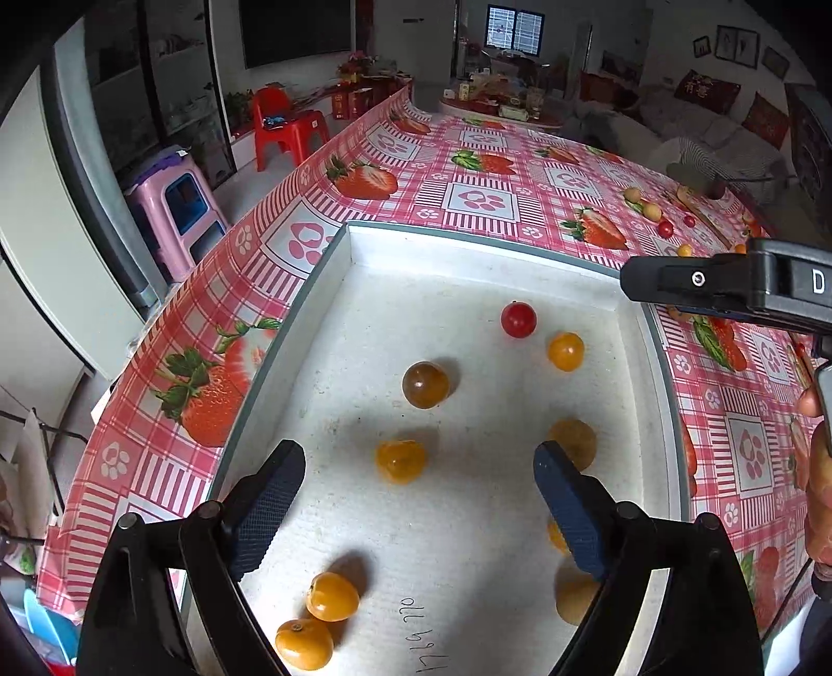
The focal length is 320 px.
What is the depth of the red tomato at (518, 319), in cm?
18.2
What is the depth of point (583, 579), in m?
0.11
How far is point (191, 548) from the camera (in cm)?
5.0
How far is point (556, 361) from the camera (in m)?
0.17
